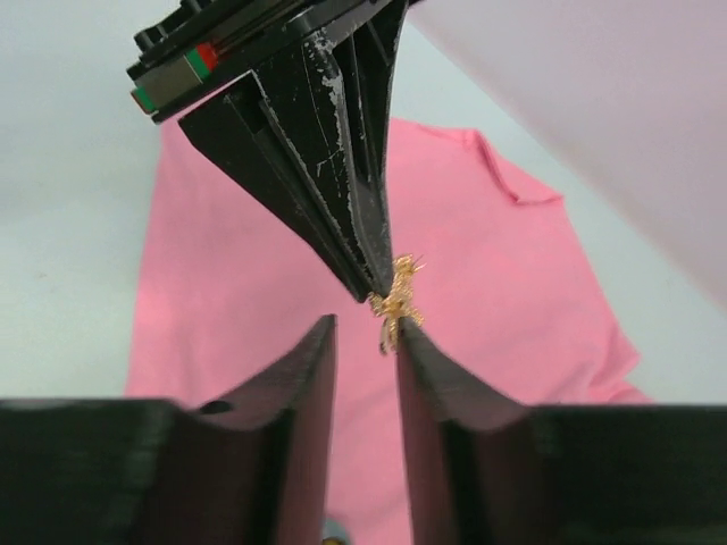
> the depth at the small gold brooch at [398, 298] (centimeters)?
16.5 cm
> How far off is the spot at pixel [19, 285] from whoever took this picture (centimeters)?
29.8 cm
> Taking 2 cm as the threshold, is the spot at pixel [537, 489] beyond it from the camera? (Y/N)
Y
> Check: the spot at pixel [486, 366] nearer than 50 cm to camera? (Y/N)
Y
> Where along the depth axis is the spot at pixel [214, 327], counting from the camera (centimeters)?
32.2 cm
> How distant is the small gold brooch at [398, 298] from the spot at pixel [603, 67] (centimeters)?
54.1 cm
